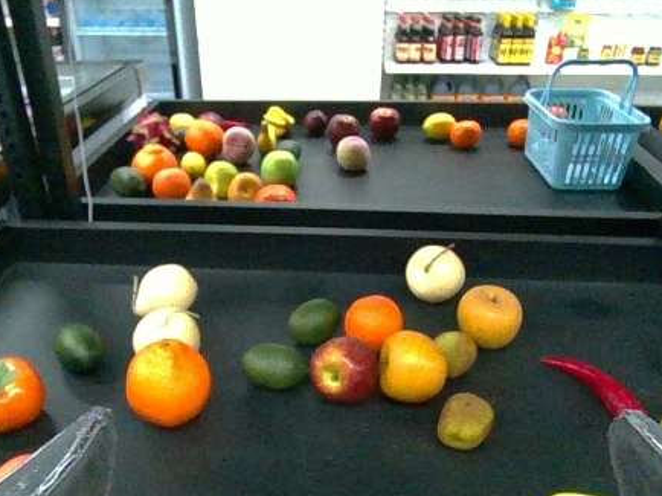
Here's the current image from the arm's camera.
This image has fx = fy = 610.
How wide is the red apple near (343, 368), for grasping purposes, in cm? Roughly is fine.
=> approx. 8 cm
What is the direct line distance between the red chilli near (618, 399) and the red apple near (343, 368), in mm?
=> approx. 324 mm
